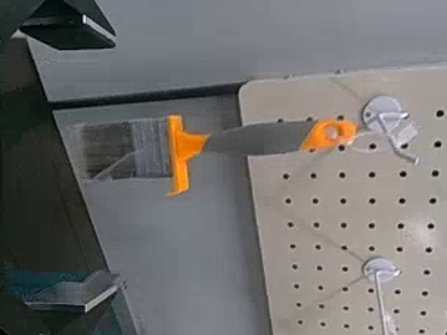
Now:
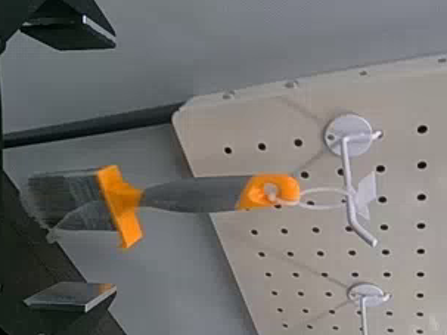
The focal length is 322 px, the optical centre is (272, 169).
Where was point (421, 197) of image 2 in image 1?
[435, 173]
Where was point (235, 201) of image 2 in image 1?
[303, 139]
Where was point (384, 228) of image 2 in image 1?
[402, 201]
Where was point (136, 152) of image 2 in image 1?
[191, 125]
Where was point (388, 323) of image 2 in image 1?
[396, 304]
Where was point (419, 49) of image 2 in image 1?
[439, 55]
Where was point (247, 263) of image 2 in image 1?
[275, 233]
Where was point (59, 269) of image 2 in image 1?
[85, 238]
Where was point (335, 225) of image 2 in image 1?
[361, 196]
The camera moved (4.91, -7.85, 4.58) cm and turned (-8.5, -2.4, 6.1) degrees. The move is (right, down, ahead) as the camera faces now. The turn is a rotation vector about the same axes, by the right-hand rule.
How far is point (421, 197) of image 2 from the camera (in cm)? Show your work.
Match in image 1: (435, 173)
Lens distortion: small
Corrected for the turn = (435, 173) rotated by (8.5, 2.4, -6.1) degrees = (452, 106)
Shift in y = 106 - 197 = -91 px
Pixels from centre = 106 - 169 = -63 px
Depth = (focal length * move down - pixels from centre * move ahead) / shift = (322 * (-7.85) - (-63) * 4.58) / (-91) = (-2527.7 - (-288.54)) / (-91) = -2239.16 / (-91) = 24.6 cm
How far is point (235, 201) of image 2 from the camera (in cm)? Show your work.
Match in image 1: (303, 139)
Lens distortion: small
Corrected for the turn = (303, 139) rotated by (8.5, 2.4, -6.1) degrees = (312, 86)
Shift in y = 86 - 201 = -115 px
Pixels from centre = 86 - 169 = -83 px
Depth = (focal length * move down - pixels from centre * move ahead) / shift = (322 * (-7.85) - (-83) * 4.58) / (-115) = (-2527.7 - (-380.14)) / (-115) = -2147.56 / (-115) = 18.7 cm
